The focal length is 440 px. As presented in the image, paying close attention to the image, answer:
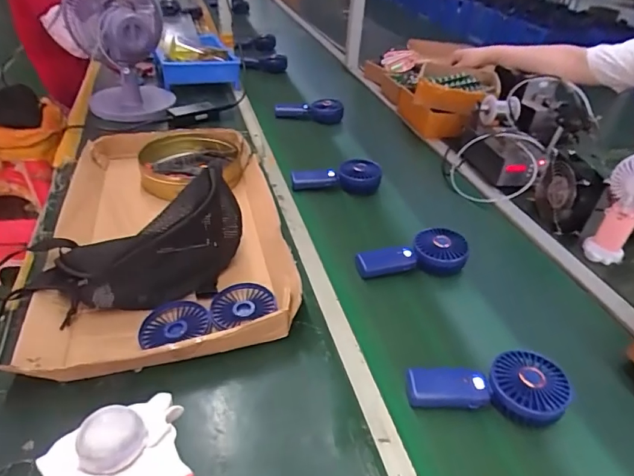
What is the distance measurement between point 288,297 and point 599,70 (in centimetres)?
105.2

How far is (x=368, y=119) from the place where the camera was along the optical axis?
123.4 centimetres

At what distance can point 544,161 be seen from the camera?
909 millimetres

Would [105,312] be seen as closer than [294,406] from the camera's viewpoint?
No

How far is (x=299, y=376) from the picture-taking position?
0.526 metres

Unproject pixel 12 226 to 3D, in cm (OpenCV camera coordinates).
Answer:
(-93.1, -3.4, 137.2)

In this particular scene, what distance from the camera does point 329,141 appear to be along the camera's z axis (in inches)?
45.39

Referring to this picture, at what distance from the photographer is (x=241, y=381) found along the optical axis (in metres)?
0.524

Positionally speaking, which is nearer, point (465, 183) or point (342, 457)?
point (342, 457)

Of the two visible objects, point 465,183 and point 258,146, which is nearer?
point 465,183

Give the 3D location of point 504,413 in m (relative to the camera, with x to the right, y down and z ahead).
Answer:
(0.215, 0.201, 0.506)

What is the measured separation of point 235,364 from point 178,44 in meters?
0.944

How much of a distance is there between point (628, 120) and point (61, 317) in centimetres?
130.3

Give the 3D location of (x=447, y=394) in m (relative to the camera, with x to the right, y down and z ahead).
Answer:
(0.149, 0.180, 0.506)

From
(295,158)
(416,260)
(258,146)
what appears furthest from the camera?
(295,158)

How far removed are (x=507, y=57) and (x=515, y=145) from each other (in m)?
0.374

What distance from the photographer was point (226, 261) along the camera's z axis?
65.5cm

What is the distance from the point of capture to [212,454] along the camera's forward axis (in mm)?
453

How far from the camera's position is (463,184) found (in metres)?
0.921

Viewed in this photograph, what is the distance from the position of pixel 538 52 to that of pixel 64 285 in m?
1.206

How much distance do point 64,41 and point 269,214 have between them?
1055 mm

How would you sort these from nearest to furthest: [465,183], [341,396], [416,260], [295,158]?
[341,396], [416,260], [465,183], [295,158]

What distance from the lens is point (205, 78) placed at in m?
1.182
